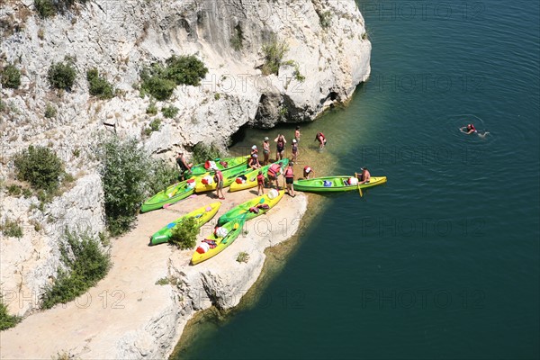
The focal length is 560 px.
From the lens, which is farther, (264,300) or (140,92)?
(140,92)

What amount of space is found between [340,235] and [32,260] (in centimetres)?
1613

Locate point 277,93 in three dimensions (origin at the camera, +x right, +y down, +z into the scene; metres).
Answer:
(0.53, -6.06, 39.19)

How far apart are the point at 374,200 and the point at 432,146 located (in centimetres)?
701

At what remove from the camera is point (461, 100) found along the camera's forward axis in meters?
42.6

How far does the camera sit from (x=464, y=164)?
3666 cm

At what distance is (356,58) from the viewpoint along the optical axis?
43656mm

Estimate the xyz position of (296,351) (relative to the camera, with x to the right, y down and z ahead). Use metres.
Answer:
(1.21, 7.84, 25.67)

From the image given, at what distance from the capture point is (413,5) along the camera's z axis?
56.1 metres

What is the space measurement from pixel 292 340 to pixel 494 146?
20804 millimetres

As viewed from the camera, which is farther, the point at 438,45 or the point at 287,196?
the point at 438,45

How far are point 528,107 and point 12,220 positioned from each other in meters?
35.4

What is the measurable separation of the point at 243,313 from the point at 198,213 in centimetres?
687

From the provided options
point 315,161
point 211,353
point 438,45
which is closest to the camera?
point 211,353

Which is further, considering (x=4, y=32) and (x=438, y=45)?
(x=438, y=45)

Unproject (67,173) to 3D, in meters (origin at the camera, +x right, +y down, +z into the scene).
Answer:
(-10.37, -0.35, 28.80)

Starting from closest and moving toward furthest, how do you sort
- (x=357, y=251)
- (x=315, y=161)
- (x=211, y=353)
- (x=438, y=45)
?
(x=211, y=353), (x=357, y=251), (x=315, y=161), (x=438, y=45)

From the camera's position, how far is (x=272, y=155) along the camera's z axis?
1512 inches

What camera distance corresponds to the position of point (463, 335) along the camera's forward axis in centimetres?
2592

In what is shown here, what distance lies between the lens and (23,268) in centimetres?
2528

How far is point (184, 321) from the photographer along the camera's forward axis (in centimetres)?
2730

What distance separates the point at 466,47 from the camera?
4912 centimetres

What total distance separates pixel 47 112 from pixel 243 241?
1246 cm
